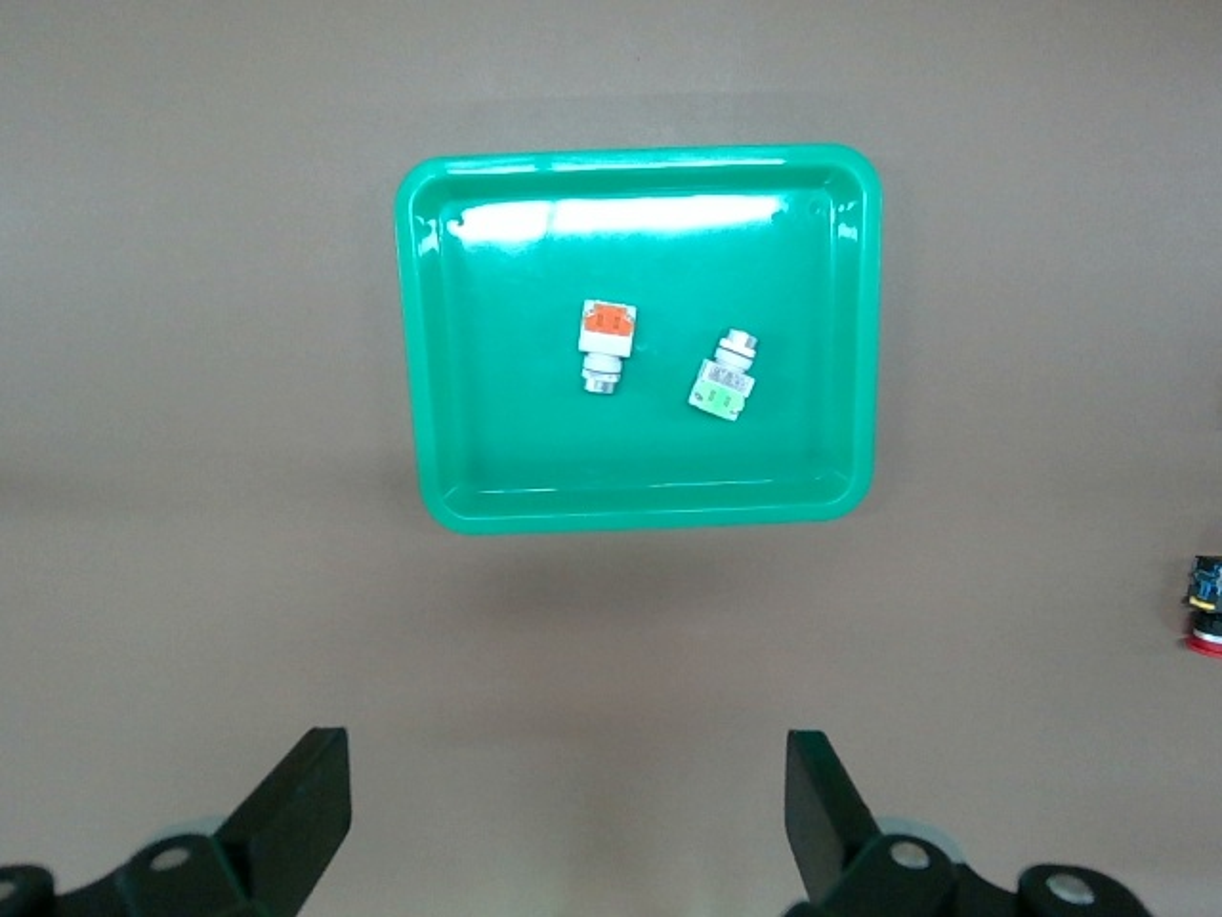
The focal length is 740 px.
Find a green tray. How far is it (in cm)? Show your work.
Position in the image: (718, 239)
Opposite edges: (407, 348), (876, 328)
Size in pixels = sqrt((876 - 407)**2 + (348 - 328)**2) = 469 px
Physical size ~ 32.9 cm
Depth = focal length * physical size / size in pixels = 740 * 32.9 / 469 = 51.9 cm
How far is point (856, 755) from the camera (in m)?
0.623
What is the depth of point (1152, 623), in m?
0.603
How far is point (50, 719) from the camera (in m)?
0.603
